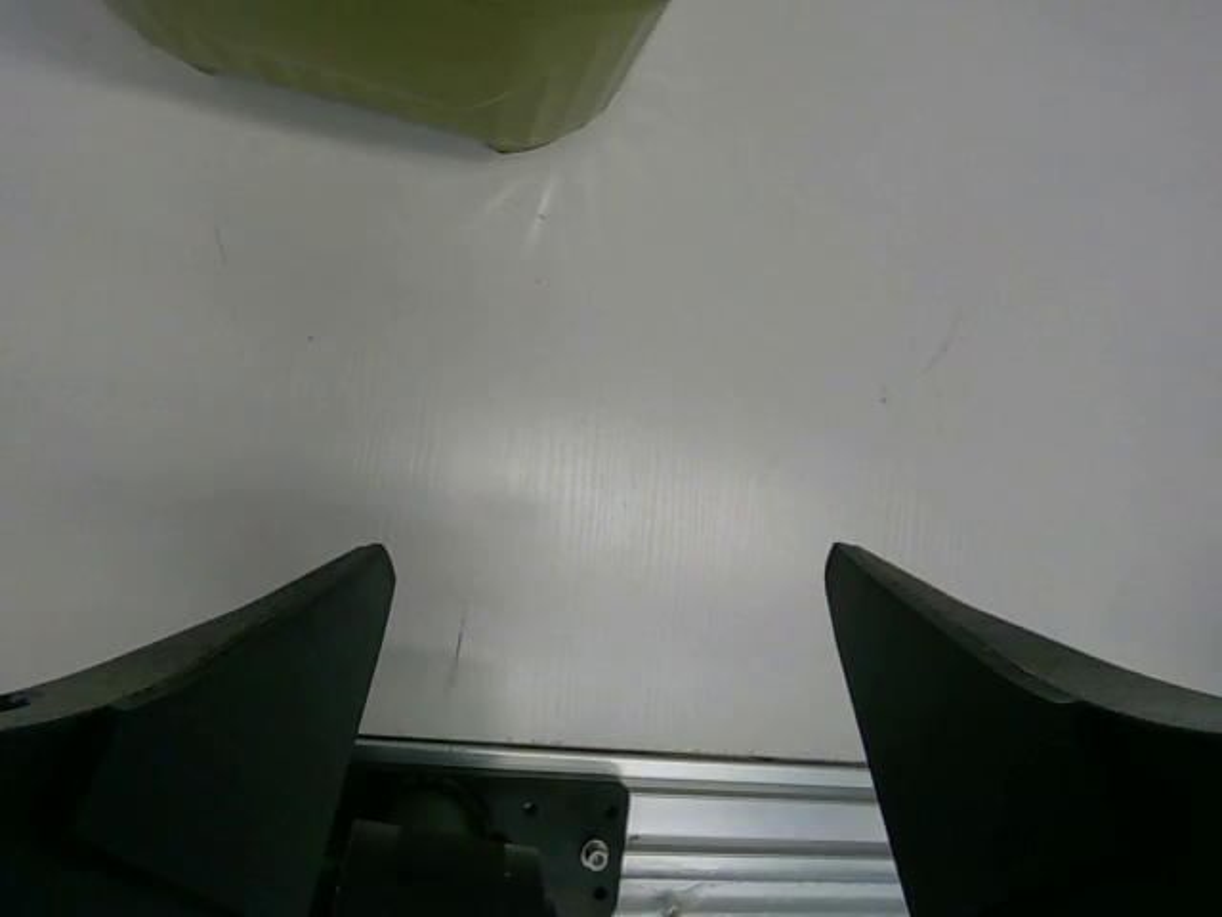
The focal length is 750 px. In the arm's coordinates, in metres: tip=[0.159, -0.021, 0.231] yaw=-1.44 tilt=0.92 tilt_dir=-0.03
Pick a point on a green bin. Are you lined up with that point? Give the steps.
Green bin: pixel (516, 75)
Spot straight below the gripper: (520, 512)
Error right in the image ≈ -0.009 m
Error up in the image ≈ 0.169 m
Image right, in the arm's axes = (cos(yaw), sin(yaw)) = (cos(-1.44), sin(-1.44)) = (0.130, -0.991)
Image up, in the arm's axes = (-sin(yaw), cos(yaw)) = (0.991, 0.130)
Move = error right × image right + error up × image up = -0.009 × (0.130, -0.991) + 0.169 × (0.991, 0.130) = (0.166, 0.031) m
Target = tip + move = (0.159, -0.021) + (0.166, 0.031) = (0.325, 0.010) m
Distance to move = √(0.166² + 0.031²) = 0.169 m
Lined up (within 0.02 m)? 0.169 ≥ 0.02, so no
